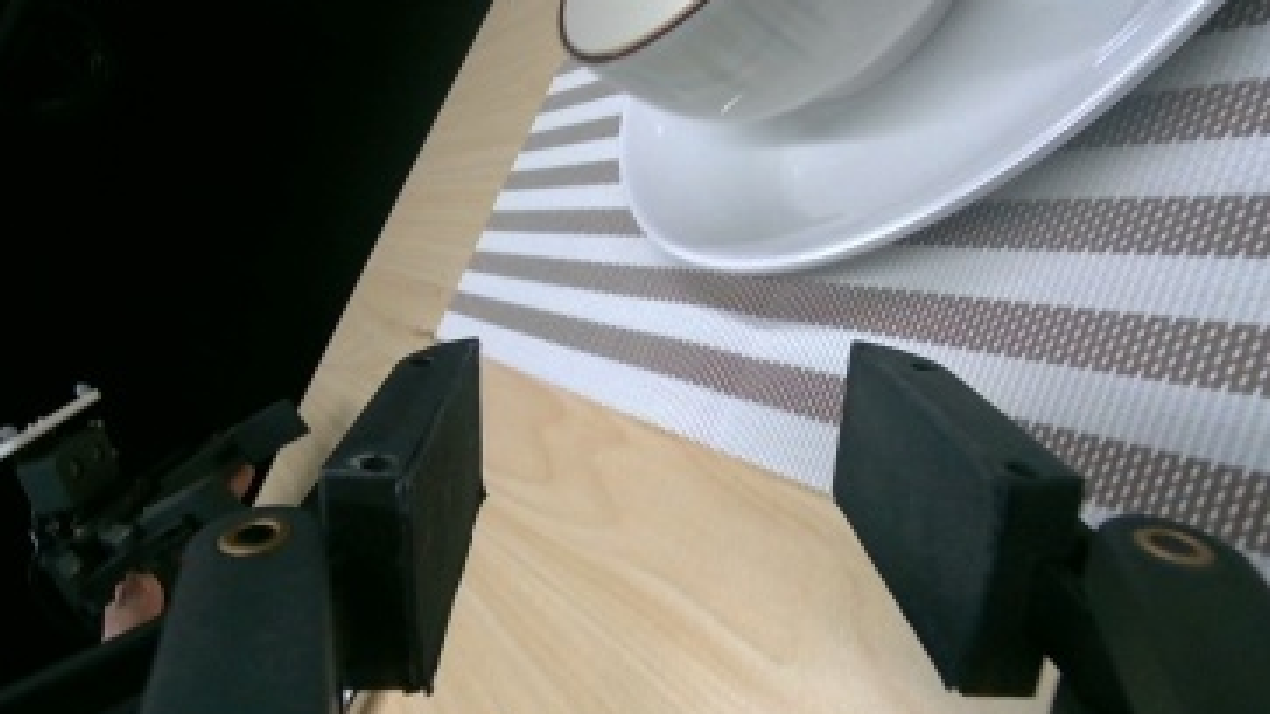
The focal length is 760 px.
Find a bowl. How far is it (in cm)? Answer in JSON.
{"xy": [739, 15], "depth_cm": 15.1}
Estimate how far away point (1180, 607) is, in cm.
5.6
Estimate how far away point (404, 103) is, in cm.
113.7
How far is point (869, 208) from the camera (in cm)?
17.4
